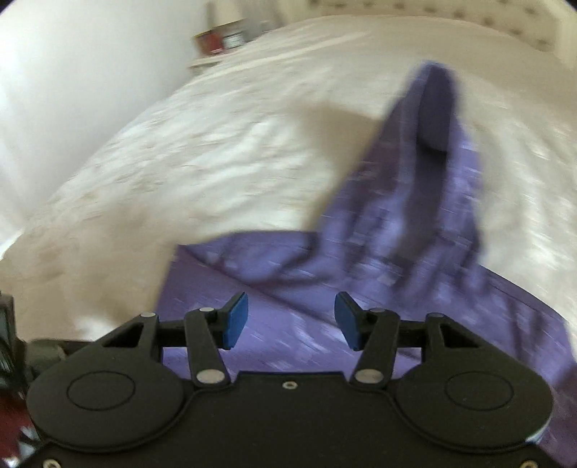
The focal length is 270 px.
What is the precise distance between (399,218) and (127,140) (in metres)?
0.618

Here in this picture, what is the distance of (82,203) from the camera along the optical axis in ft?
1.384

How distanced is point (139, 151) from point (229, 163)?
10.01 inches

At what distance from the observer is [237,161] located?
0.401m

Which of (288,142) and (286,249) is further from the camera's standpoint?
(288,142)

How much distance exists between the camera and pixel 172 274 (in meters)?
0.302

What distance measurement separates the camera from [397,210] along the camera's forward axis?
289mm

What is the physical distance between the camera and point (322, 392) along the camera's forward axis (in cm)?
5.4

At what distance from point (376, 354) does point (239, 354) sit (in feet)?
0.643

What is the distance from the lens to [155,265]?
1.031 feet

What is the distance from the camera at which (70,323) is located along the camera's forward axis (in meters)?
0.283

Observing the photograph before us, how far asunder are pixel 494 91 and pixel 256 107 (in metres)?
0.584

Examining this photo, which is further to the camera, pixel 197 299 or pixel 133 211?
pixel 133 211

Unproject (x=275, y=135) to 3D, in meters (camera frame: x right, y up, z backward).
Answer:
(-0.031, 0.182, -0.424)

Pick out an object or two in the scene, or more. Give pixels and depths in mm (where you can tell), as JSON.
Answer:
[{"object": "hood", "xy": [432, 119]}, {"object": "jacket", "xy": [288, 273], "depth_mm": 279}]

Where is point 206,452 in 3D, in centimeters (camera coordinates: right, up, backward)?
(-1.6, -3.9, -3.6)

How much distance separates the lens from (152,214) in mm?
368

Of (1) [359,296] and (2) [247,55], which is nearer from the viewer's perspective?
(1) [359,296]
